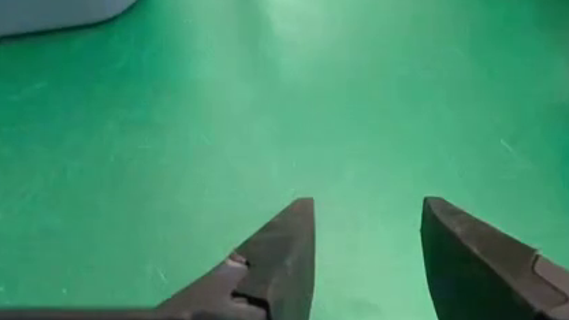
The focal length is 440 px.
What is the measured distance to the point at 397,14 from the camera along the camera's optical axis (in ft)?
1.036

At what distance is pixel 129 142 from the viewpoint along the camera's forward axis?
0.269 m

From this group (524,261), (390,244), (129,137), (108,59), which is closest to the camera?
(524,261)

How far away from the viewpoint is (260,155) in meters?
0.267

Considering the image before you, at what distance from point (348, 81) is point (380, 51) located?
3.6 cm

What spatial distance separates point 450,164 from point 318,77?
102mm

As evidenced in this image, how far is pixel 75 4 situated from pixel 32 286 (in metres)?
0.165

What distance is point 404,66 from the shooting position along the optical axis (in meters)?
0.296

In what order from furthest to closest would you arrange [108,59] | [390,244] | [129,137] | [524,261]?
1. [108,59]
2. [129,137]
3. [390,244]
4. [524,261]

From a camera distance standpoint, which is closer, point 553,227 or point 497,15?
point 553,227

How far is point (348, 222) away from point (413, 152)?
0.062 metres

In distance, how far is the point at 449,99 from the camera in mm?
286

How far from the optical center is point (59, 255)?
24.2 cm

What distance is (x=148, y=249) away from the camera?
0.243 meters

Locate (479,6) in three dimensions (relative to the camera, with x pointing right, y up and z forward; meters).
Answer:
(0.148, 0.117, 0.322)

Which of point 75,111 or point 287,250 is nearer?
point 287,250

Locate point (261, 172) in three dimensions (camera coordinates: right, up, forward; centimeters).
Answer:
(-1.3, -0.7, 26.2)

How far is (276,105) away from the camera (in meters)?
0.281

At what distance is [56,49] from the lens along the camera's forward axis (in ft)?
0.973

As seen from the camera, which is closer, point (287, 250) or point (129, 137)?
point (287, 250)

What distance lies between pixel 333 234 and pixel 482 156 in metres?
0.108

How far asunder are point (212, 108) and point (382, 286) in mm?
146

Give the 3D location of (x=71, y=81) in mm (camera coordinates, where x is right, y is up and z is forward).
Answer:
(-132, 49, 287)
